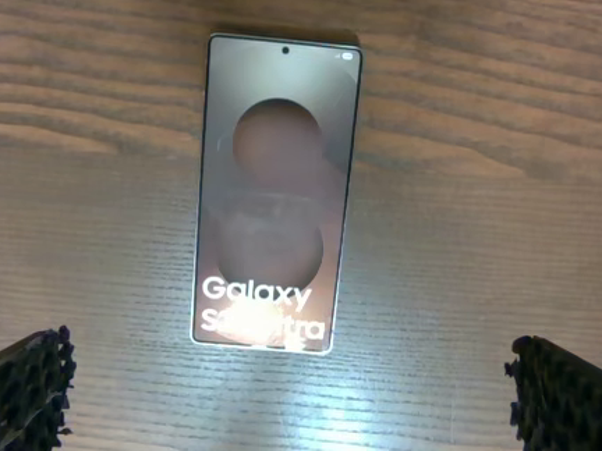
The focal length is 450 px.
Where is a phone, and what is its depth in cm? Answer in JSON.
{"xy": [282, 82], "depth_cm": 22.1}
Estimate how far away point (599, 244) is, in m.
0.256
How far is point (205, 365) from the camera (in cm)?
25.7
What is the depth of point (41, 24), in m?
0.221
